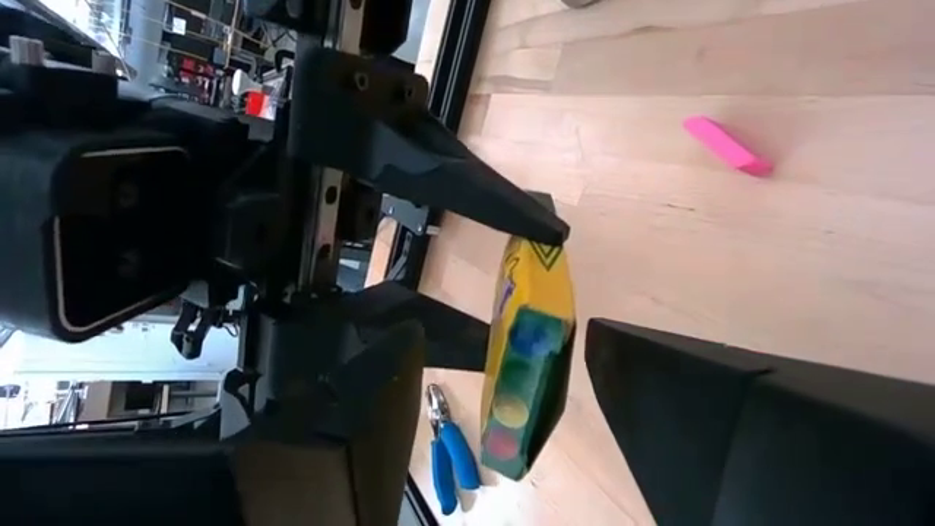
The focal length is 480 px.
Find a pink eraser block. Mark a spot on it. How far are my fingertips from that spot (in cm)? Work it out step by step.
Where the fingertips would meet: pixel (511, 341), depth: about 10.9 cm
Pink eraser block: pixel (703, 126), depth: about 28.6 cm
Ahead = object depth - fingertip depth = 28.6 - 10.9 = 17.7 cm
Right of the fingertips: about 13.4 cm
Down from the fingertips: about -10.0 cm
Distance = sqrt(ahead^2 + right^2 + down^2) = sqrt(17.7^2 + 13.4^2 + (-10.0)^2) = 24.3 cm
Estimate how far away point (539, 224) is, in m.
0.123
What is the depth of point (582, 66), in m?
0.414
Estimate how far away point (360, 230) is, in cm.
17.7
